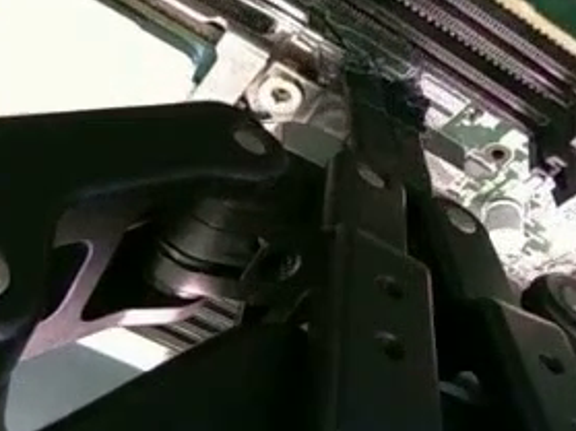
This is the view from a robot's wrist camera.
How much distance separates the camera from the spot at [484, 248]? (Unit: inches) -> 4.7 inches.
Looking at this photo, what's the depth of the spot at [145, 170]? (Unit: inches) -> 3.9 inches.
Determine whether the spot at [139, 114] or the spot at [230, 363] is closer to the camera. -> The spot at [230, 363].
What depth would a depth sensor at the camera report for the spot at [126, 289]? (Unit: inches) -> 4.4 inches.
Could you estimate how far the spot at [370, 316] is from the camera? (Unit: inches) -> 3.3 inches.
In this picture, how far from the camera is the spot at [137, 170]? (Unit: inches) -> 3.8 inches.
